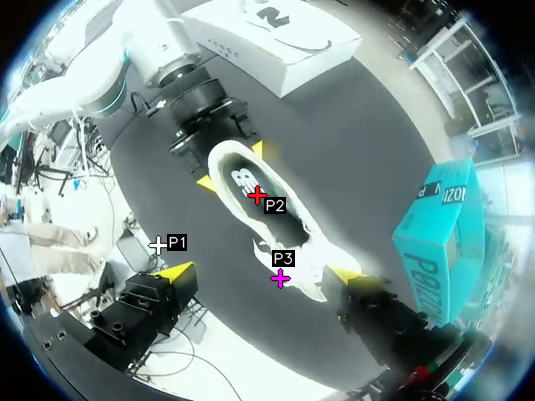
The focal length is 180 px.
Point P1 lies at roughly 304 mm from the camera.
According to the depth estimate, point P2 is 276 mm from the camera.
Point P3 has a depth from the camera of 309 mm.
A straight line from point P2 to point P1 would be 225 mm long.
